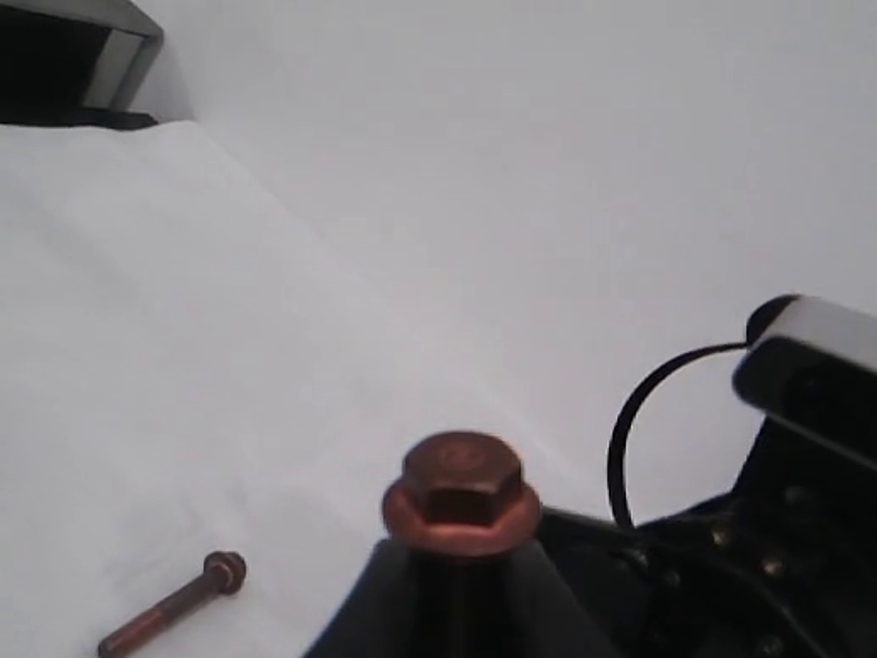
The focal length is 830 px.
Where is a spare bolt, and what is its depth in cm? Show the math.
Position in the image: (170, 607)
Edge pixels: (97, 648), (243, 561)
Size in the image = √((243 - 97)² + (648 - 561)²) = 170 px
Physical size ≈ 7.1 cm
Distance from the camera = focal length · physical size / size in the image = 830 · 7.1 / 170 = 34.7 cm
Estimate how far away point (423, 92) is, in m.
0.654
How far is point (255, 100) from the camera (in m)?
0.706
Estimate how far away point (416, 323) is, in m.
0.708
